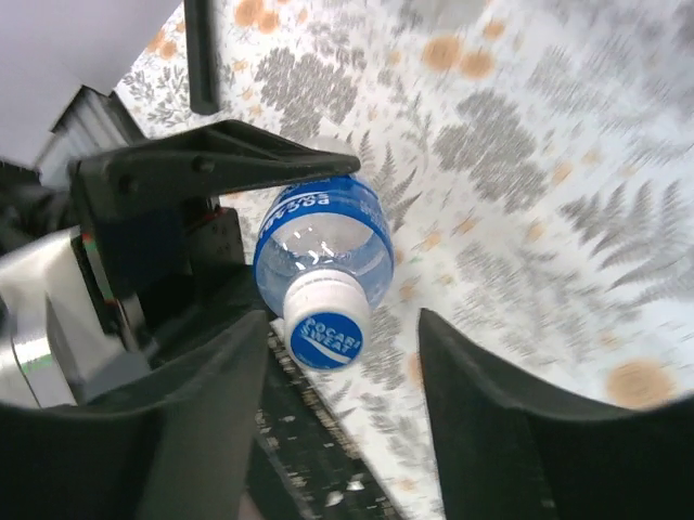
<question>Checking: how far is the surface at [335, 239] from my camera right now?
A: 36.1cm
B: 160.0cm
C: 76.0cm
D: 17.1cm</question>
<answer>D</answer>
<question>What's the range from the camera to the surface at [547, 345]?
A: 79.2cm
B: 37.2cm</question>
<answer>B</answer>
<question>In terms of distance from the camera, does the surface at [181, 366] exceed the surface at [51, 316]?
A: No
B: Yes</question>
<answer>A</answer>
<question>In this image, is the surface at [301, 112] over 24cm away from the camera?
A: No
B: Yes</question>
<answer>B</answer>
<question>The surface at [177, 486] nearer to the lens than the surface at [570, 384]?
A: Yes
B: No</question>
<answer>A</answer>
